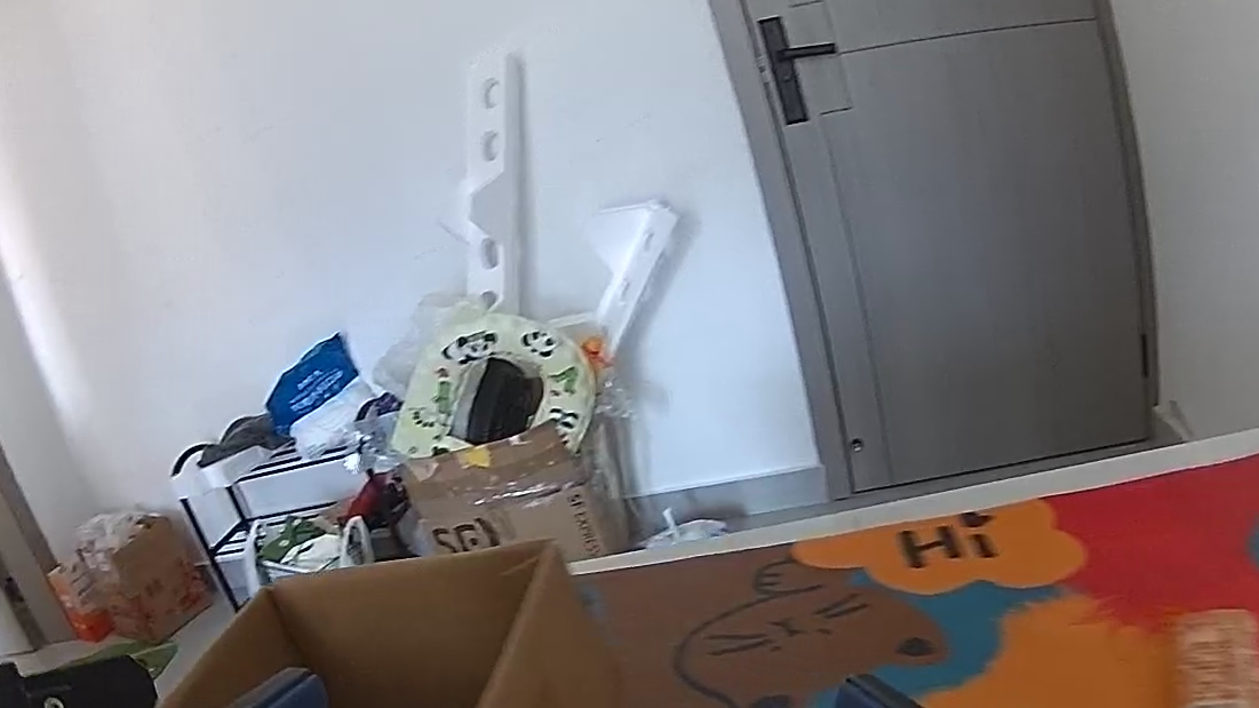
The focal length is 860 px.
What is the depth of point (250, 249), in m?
1.975
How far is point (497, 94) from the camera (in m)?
1.680
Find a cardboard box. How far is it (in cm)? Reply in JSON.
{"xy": [522, 488], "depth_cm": 173.0}
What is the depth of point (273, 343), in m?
2.076
